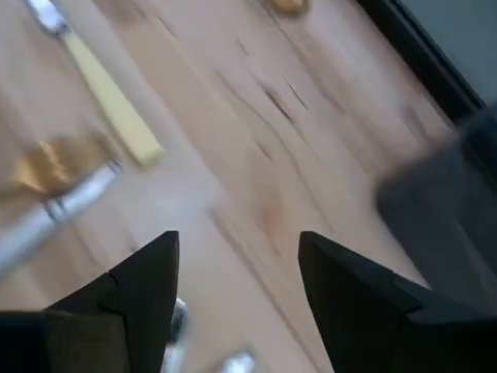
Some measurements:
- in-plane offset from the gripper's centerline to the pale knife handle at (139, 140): 2.4 inches left; 0.2 inches up
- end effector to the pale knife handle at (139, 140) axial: 5.3 inches
